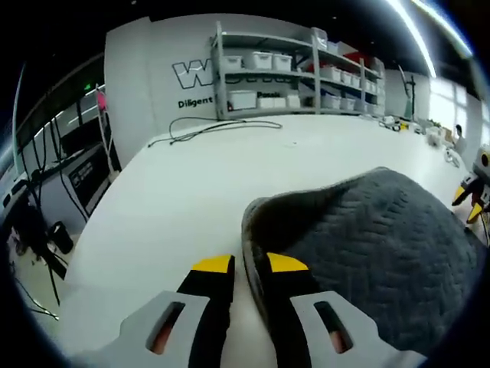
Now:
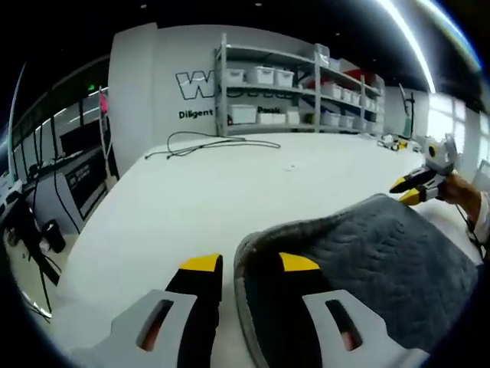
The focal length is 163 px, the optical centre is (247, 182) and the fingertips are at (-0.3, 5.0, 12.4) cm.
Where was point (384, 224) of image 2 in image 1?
[389, 193]
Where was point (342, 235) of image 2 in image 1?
[348, 202]
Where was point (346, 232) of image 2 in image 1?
[352, 199]
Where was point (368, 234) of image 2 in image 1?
[374, 201]
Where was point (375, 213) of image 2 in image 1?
[379, 183]
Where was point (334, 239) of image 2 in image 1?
[341, 205]
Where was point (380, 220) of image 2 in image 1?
[384, 189]
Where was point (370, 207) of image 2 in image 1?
[374, 177]
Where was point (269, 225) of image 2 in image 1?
[279, 192]
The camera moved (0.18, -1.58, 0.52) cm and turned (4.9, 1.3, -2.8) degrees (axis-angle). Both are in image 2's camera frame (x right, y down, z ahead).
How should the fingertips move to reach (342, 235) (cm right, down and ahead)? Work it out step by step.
Same point in image 1: (348, 202)
Lens distortion: too large to triangulate
Depth by eye ≈ 15.8 cm
Right of the camera ≈ 11.0 cm
Down from the camera ≈ 6.1 cm
Offset = (right, down, depth) - fingertips = (11.0, 6.1, 15.8) - (-0.3, 5.0, 12.4) = (11.3, 1.1, 3.4) cm
Would the fingertips close on that exact spot? no
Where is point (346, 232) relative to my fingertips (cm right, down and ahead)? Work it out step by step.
Same point in image 1: (352, 199)
Lens distortion: too large to triangulate
Depth by eye ≈ 16.1 cm
Right of the camera ≈ 11.7 cm
Down from the camera ≈ 5.9 cm
Offset = (right, down, depth) - fingertips = (11.7, 5.9, 16.1) - (-0.3, 5.0, 12.4) = (12.0, 0.9, 3.7) cm
Would the fingertips close on that exact spot? no
